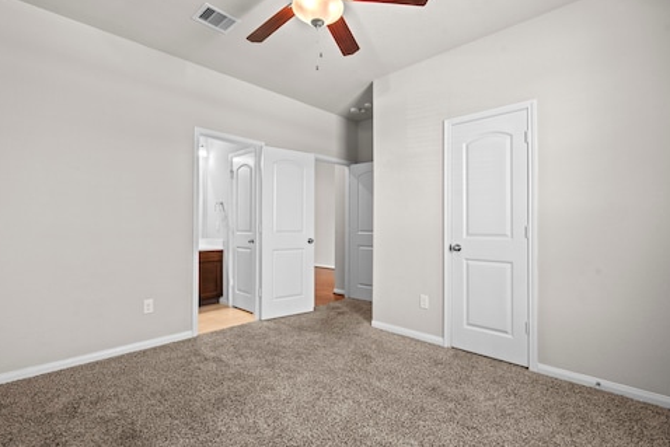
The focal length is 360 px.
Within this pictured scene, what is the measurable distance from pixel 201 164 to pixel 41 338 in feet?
13.1

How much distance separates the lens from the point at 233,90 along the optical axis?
3.91 metres

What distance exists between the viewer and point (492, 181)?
307 centimetres

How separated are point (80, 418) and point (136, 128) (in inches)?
90.9

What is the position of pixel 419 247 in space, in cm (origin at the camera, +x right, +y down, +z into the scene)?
(84, 24, 359)

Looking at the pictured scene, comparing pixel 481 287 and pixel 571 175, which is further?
pixel 481 287

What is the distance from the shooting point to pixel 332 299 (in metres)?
5.47

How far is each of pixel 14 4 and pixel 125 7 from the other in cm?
75

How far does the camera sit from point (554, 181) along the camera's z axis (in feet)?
8.96

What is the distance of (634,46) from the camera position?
7.92 ft

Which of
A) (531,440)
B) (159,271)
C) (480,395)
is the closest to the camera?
(531,440)

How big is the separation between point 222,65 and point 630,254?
378 cm

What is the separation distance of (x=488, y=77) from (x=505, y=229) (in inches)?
51.5

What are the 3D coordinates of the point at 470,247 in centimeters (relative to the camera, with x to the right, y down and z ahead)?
(120, 21, 321)

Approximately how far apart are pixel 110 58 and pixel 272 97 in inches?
69.4

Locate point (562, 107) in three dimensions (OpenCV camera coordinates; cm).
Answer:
(168, -86, 269)

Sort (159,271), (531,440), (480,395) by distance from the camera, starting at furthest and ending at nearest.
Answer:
(159,271), (480,395), (531,440)

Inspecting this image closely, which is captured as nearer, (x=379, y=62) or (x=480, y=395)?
(x=480, y=395)

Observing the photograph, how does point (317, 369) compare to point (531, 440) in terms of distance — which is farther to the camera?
point (317, 369)

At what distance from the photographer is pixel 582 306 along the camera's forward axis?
8.54 feet

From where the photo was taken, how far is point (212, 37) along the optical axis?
309 cm

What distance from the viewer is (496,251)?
3.04 m

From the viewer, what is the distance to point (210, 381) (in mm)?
2539
